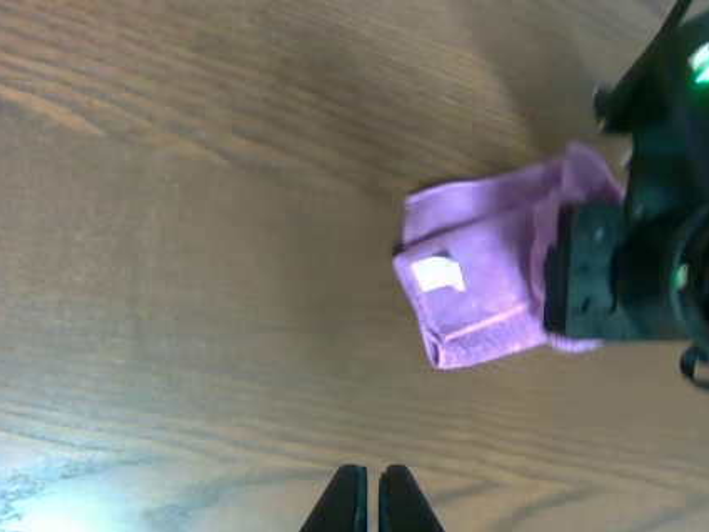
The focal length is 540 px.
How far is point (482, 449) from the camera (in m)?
0.372
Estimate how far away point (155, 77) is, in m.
0.336
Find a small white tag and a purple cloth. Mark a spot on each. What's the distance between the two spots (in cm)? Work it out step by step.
Small white tag: pixel (437, 272), depth: about 37.1 cm
Purple cloth: pixel (482, 224), depth: about 37.9 cm
Difference across the image: about 4.7 cm
Depth difference = 37.9 - 37.1 = 0.8 cm
Total distance = sqrt(difference across the image^2 + depth difference^2) = sqrt(4.7^2 + 0.8^2) = 4.8 cm
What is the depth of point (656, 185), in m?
0.239
